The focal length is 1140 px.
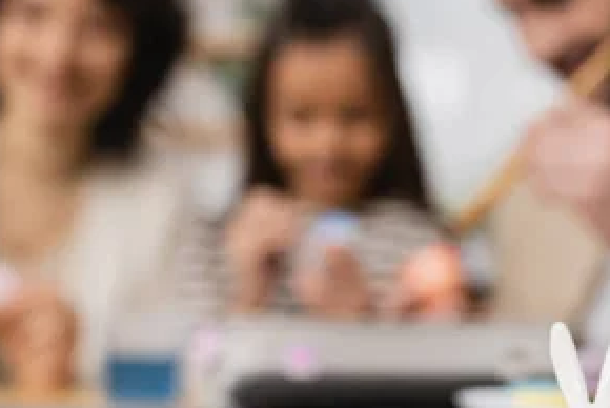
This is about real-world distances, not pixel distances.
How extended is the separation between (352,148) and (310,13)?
0.21m

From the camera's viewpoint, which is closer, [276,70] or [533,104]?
[276,70]

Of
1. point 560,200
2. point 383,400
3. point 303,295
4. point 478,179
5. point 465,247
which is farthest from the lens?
point 478,179

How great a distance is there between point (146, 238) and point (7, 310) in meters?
0.38

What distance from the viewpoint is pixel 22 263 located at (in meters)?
1.67

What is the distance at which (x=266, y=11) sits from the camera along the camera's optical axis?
2.78m

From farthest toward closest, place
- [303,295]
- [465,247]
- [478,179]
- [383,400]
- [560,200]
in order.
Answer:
1. [478,179]
2. [465,247]
3. [303,295]
4. [560,200]
5. [383,400]

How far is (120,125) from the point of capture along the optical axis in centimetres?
173

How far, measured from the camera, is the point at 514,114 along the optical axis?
2.74 meters

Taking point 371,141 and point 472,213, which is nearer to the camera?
point 472,213

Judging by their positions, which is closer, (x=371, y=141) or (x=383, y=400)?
(x=383, y=400)

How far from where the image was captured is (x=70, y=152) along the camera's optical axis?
1.70 m

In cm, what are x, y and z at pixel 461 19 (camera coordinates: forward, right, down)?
(279, 38, -45)

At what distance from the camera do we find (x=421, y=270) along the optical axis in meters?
1.25

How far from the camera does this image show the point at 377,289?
5.18 ft

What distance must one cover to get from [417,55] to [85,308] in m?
1.44

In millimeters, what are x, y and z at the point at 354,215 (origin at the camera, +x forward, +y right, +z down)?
(1623, 71, 17)

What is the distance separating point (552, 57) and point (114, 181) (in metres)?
0.65

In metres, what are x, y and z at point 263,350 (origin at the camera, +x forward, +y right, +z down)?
(0.83, -0.03, 0.11)

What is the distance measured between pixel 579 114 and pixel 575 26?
18.1 inches

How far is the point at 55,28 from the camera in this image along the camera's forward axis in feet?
5.28

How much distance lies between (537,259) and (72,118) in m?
0.73

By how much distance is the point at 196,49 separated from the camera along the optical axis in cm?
278
